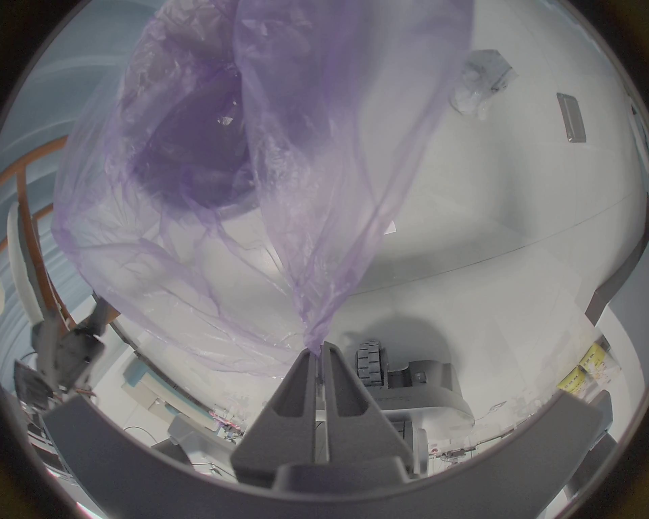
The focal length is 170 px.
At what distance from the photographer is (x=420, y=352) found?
0.44 metres

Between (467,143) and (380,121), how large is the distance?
152mm

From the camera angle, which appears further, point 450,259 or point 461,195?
point 450,259

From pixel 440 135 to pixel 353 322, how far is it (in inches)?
17.35

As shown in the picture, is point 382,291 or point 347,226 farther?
point 382,291

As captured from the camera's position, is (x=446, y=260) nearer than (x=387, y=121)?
No

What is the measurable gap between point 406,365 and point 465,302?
0.907ft

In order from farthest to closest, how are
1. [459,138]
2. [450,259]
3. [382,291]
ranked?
[382,291], [450,259], [459,138]

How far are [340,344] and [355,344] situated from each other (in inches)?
1.78

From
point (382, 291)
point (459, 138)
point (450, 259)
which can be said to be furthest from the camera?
point (382, 291)

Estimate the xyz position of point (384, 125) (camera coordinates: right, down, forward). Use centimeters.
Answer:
(9.7, -21.5, 22.6)

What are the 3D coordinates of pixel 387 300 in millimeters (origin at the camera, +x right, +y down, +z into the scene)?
(148, 91, 382)

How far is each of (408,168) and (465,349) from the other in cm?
53.2

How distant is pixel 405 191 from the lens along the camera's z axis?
26.8 cm

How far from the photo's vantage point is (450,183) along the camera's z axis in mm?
241

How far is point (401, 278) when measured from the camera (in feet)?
1.14

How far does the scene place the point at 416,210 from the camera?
278 mm

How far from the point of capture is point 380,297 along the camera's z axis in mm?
382

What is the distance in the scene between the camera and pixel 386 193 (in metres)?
0.25

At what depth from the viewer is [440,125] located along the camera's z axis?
202 millimetres

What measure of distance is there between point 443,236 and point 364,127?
0.23m

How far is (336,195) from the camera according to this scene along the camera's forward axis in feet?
0.83

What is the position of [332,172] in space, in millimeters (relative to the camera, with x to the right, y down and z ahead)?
(13, -127, 235)
